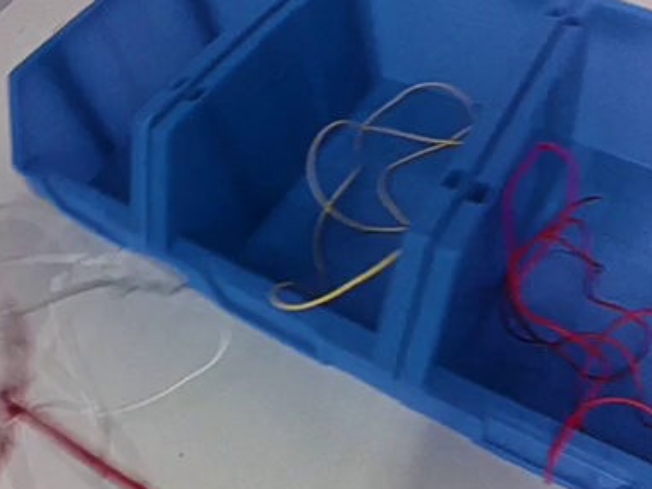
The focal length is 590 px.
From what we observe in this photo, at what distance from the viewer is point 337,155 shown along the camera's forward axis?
1.307 ft

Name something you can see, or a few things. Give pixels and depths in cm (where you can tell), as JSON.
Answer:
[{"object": "blue bin", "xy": [223, 179], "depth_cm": 32.9}, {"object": "single red wire", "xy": [120, 479]}]

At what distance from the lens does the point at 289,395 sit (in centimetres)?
31.0

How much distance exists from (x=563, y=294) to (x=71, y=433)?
11.64 inches

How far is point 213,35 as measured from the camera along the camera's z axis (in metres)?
0.483

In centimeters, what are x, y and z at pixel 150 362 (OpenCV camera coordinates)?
(-10.4, 7.0, 33.4)

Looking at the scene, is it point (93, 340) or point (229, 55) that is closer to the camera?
point (229, 55)

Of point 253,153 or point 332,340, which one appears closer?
point 332,340

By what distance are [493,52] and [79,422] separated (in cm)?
34.6

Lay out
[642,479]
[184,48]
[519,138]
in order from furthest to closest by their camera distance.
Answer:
[184,48]
[519,138]
[642,479]

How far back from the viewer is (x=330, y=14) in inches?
13.96

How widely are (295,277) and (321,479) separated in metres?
0.120

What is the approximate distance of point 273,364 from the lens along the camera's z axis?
0.321 metres

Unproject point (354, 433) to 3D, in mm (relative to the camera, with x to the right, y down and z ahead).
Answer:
(14, 96, 291)

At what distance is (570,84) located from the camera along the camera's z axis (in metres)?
0.305

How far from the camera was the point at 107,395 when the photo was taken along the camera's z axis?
325mm

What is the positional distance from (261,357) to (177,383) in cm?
5.1

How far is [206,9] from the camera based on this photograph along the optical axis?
46.4cm
